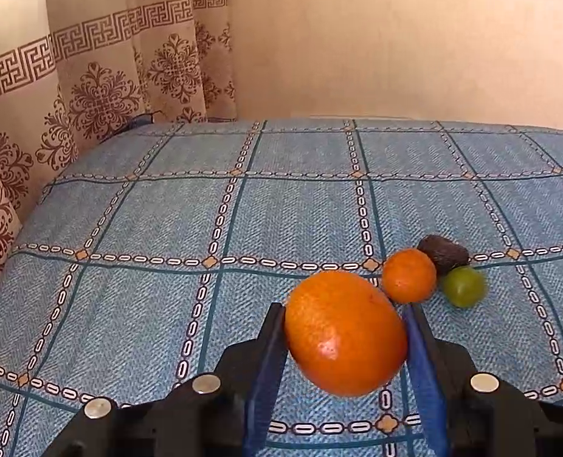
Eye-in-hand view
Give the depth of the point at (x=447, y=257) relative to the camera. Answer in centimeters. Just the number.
25.1
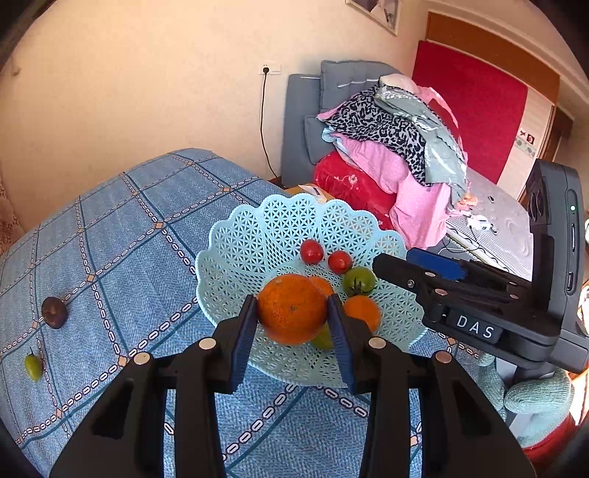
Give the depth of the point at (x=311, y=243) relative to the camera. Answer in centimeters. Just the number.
25.3
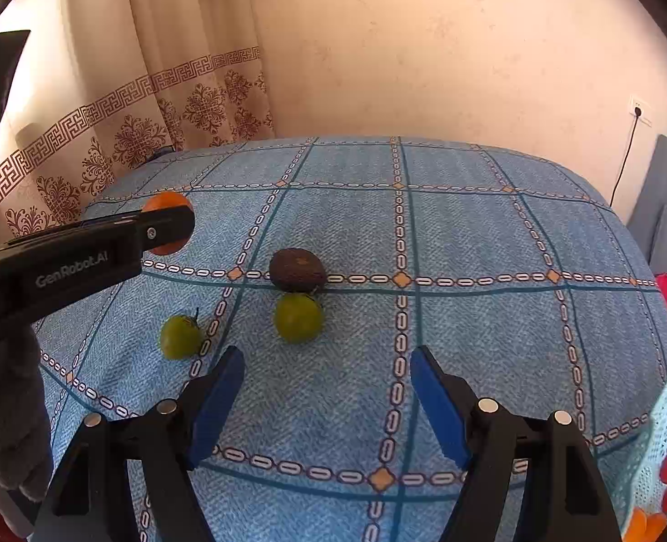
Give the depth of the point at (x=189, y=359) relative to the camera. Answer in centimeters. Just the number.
16.3
